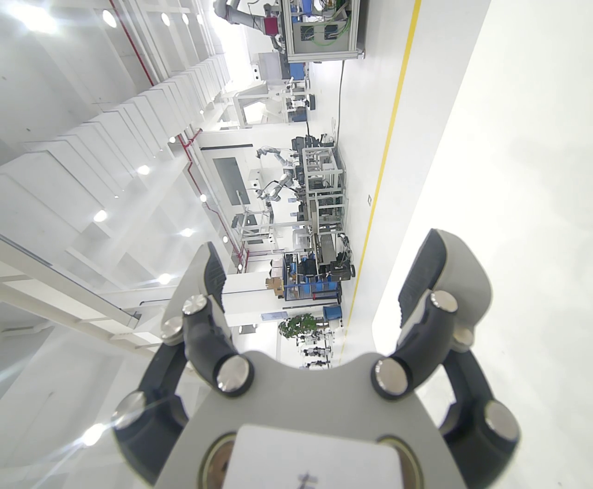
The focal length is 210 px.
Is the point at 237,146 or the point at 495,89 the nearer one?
the point at 495,89

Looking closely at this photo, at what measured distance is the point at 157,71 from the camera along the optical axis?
4.905 metres

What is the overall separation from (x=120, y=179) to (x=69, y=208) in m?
0.878

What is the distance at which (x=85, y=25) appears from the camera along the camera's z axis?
3662 mm

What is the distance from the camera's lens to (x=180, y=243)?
5486mm

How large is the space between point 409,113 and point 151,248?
18.297 feet

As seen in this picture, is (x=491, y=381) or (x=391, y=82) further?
(x=391, y=82)

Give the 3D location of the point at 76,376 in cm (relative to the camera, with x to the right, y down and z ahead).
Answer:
(-395.7, 245.4, 339.6)

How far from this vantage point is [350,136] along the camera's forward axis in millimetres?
3379

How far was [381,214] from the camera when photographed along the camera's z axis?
2.423m

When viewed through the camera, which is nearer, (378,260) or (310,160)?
(378,260)

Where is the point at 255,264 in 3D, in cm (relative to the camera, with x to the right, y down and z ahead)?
(-207.5, 124.5, 719.7)

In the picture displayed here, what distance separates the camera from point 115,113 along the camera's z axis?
3.361 meters

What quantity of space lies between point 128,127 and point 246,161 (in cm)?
330.8

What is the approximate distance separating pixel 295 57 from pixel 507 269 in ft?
10.064

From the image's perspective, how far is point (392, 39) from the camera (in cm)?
176.8

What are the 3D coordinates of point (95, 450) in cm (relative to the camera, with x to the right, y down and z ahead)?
(-350.9, 356.4, 323.8)

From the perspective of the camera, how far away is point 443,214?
0.332 meters

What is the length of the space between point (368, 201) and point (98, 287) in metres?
4.643

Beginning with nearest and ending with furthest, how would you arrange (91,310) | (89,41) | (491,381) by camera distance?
(491,381) < (91,310) < (89,41)

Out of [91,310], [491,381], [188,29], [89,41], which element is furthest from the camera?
[188,29]

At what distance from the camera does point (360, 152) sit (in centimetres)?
296.6

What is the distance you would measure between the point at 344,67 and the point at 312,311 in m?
5.658
